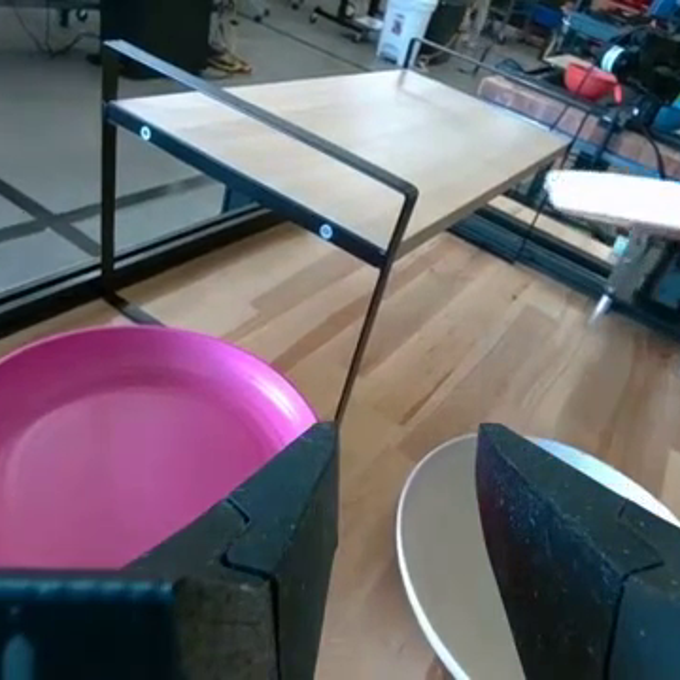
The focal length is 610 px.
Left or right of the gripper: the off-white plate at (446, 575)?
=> I'm going with right.
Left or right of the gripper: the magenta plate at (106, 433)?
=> I'm going with left.
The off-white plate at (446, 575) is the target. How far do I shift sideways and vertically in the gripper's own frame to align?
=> It's 3.6 cm right and 17.8 cm down in the gripper's frame.
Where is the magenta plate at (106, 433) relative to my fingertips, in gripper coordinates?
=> In the end effector's frame, the offset from the fingertips to the magenta plate at (106, 433) is 15.6 cm left, 11.0 cm down and 21.3 cm forward.
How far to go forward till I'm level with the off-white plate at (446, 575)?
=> It's 17.7 cm.
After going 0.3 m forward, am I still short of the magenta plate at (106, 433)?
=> no
